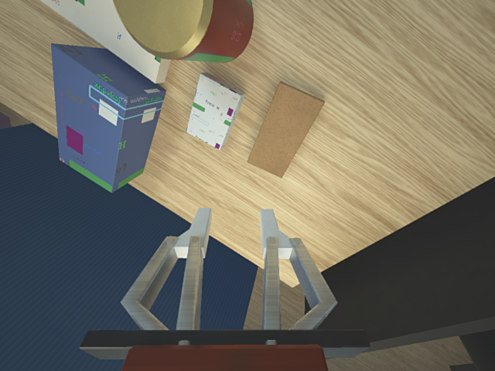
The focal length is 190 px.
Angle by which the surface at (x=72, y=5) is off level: 0 deg
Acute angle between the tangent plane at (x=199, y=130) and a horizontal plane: 0 deg
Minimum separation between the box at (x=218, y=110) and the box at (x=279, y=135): 1.4 inches
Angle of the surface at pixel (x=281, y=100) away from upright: 90 deg
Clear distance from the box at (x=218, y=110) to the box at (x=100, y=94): 1.9 inches
